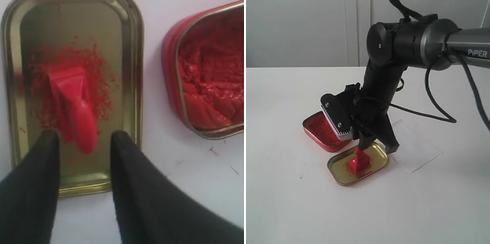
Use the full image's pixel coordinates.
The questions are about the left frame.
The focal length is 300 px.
Measured along the approach axis, the fingertips are short of the open red ink tin near (233, 70) by 104 mm.
For the fingertips to be even with the gold tin lid near (131, 44), the arm must advance 98 mm.
Centering the claw on the gold tin lid near (131, 44) means moving it 34 mm to the right and 26 mm up.
Measured against the claw, the open red ink tin near (233, 70) lies right.
